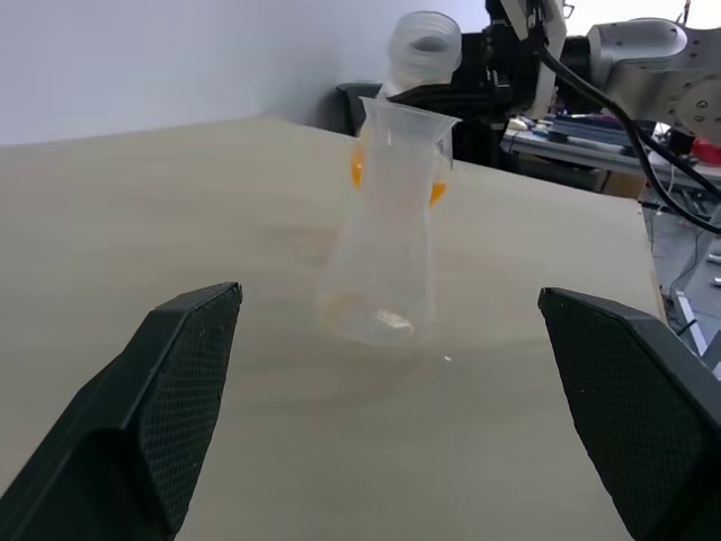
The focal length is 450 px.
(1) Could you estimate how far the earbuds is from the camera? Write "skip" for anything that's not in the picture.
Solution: skip
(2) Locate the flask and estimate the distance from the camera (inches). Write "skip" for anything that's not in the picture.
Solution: (x=425, y=38), 10.8 in
